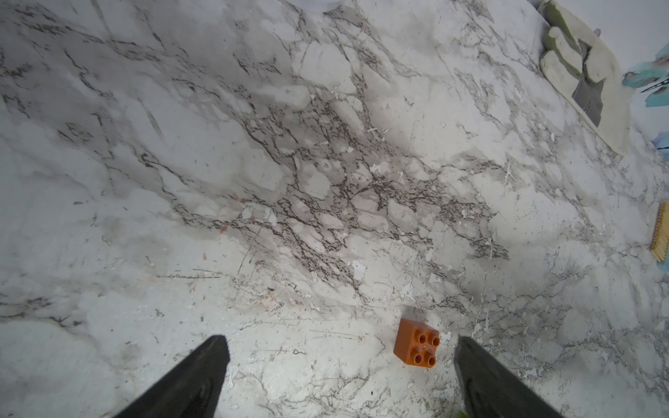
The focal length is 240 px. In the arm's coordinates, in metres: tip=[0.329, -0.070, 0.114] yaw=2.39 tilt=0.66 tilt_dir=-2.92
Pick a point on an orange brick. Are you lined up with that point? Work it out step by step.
Orange brick: pixel (416, 343)
Spot straight below the gripper: (287, 289)
Offset right in the image: about 0.110 m
Offset up in the image: about -0.050 m
Image right, in the arm's axes = (cos(yaw), sin(yaw)) = (cos(2.39), sin(2.39)) = (-0.731, 0.683)
Image up, in the arm's axes = (-sin(yaw), cos(yaw)) = (-0.683, -0.731)
Move = offset right * image right + offset up * image up = 0.110 * (-0.731, 0.683) + (-0.050) * (-0.683, -0.731) = (-0.046, 0.112) m
Goal = tip + move = (0.329, -0.070) + (-0.046, 0.112) = (0.283, 0.042) m
Length of the move = sqrt((-0.046)^2 + 0.112^2) = 0.121 m
Lined up (within 0.02 m)? 0.121 >= 0.02, so no
